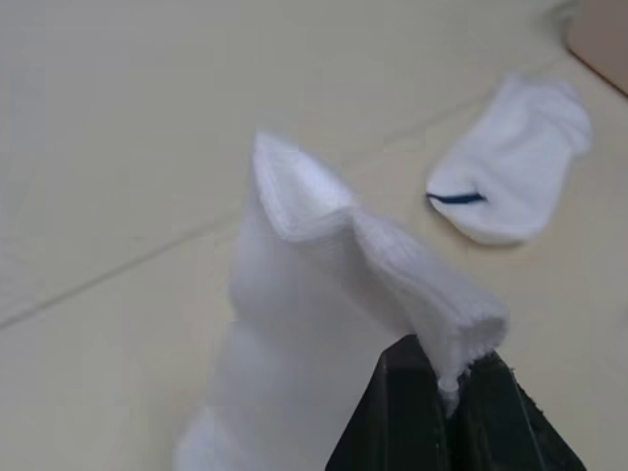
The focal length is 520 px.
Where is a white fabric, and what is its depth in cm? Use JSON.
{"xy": [520, 148], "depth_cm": 37.5}
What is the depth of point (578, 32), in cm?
43.2
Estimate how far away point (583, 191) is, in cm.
36.4
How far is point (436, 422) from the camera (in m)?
0.066
